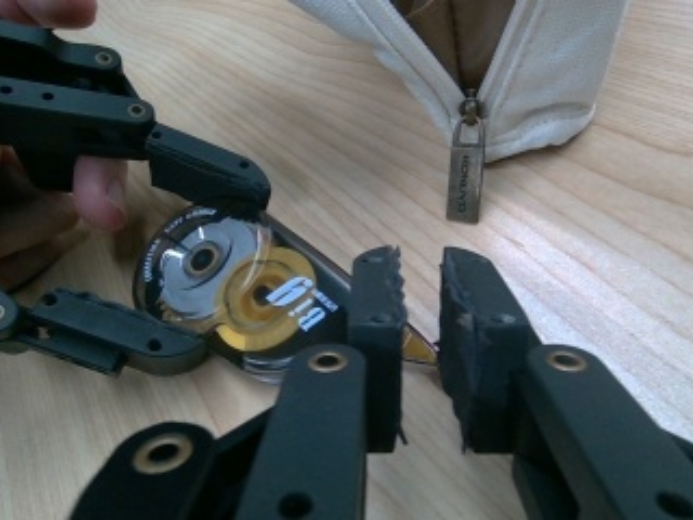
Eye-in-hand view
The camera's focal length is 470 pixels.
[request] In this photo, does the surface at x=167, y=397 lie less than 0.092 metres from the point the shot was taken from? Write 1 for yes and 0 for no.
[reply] 0
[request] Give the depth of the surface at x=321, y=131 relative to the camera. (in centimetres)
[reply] Approx. 18.5 centimetres.
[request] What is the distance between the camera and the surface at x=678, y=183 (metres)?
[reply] Approx. 0.114 metres.
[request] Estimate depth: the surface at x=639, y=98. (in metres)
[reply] Approx. 0.133 metres.
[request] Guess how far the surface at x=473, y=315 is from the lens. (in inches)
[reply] Approx. 2.8 inches.
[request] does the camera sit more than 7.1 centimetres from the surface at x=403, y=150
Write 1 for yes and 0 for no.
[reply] 1
